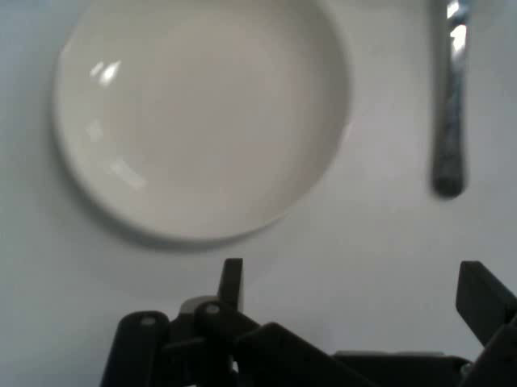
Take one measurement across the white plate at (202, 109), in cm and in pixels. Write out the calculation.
Physical size ≈ 17.5 cm
Edges: (55, 120), (345, 120)
Size in pixels = 345 - 55 = 290 px
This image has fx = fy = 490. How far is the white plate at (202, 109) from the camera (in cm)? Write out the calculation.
Depth = focal length × physical size / size in pixels = 490 × 17.5 / 290 = 29.6 cm
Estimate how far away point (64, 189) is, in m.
0.310
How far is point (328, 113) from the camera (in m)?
0.308
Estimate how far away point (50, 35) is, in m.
0.325
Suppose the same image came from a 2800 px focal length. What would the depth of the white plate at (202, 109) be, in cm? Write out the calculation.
Depth = focal length × physical size / size in pixels = 2800 × 17.5 / 290 = 169.0 cm
